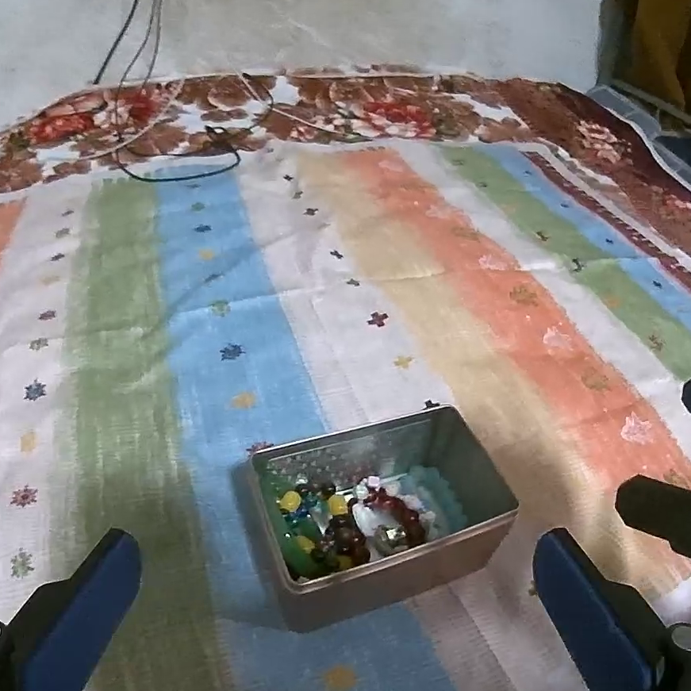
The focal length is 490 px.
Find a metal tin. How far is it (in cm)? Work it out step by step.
Pixel: (435, 436)
Endpoints: (354, 428), (409, 596)
Size in the image = √((409 − 354)² + (596 − 428)²) = 177 px
True size ≈ 10.7 cm
Distance = focal length × true size ÷ size in the image = 490 × 10.7 ÷ 177 = 29.6 cm
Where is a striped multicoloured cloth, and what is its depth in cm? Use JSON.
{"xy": [43, 368], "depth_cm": 38.6}
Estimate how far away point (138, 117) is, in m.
0.78
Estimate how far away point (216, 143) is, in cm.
74.0
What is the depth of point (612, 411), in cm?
40.2
